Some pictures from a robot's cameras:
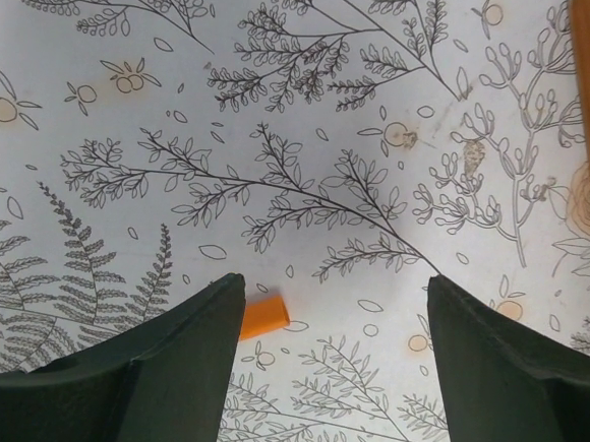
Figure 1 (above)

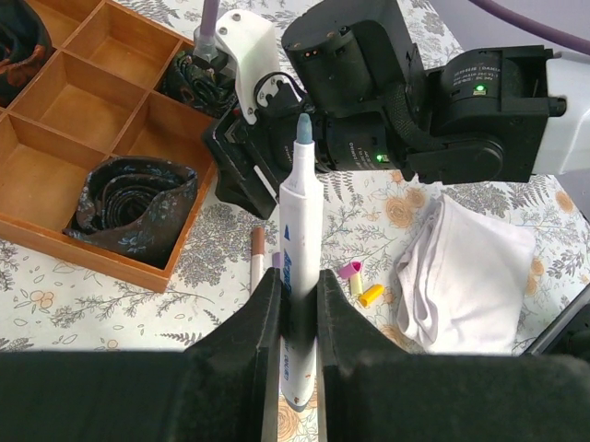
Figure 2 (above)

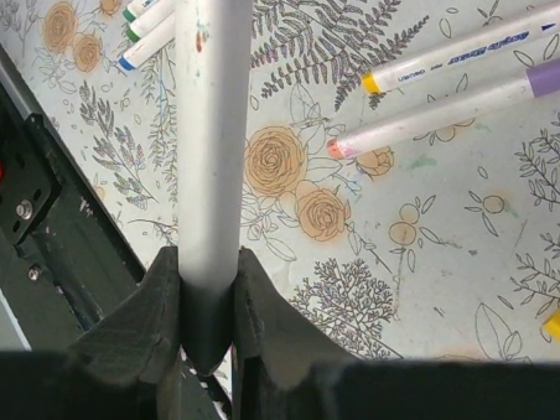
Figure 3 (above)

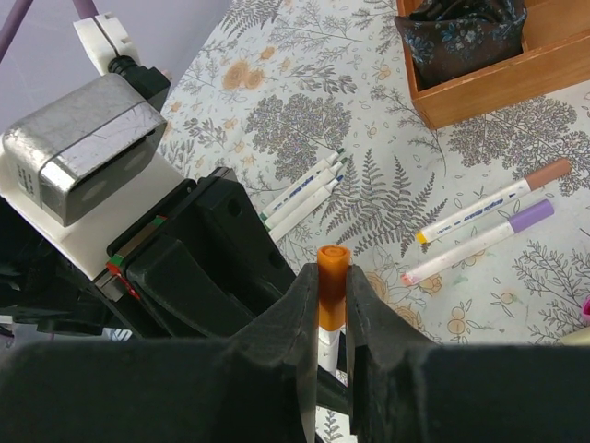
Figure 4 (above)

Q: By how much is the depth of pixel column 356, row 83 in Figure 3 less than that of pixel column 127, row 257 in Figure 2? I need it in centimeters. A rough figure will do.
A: 4 cm
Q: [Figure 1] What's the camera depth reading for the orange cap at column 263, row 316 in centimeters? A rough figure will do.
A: 18 cm
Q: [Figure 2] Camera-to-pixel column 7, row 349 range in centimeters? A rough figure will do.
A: 31 cm
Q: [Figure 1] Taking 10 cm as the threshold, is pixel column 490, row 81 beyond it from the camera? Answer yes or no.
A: Yes
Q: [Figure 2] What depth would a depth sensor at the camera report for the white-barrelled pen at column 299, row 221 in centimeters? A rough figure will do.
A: 11 cm
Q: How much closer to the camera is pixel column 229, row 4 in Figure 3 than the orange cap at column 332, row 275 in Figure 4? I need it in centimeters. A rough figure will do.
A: 6 cm
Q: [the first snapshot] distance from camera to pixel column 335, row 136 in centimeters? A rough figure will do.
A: 16 cm
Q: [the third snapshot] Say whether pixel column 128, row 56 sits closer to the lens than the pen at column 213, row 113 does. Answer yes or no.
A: No
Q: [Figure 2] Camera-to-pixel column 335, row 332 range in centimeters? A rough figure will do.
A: 9 cm
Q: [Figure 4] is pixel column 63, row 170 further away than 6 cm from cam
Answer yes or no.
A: Yes
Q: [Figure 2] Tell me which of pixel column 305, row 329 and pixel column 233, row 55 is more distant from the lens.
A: Pixel column 233, row 55
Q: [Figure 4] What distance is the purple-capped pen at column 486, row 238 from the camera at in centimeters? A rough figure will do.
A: 28 cm
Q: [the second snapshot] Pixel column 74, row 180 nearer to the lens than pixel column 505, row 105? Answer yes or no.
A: No
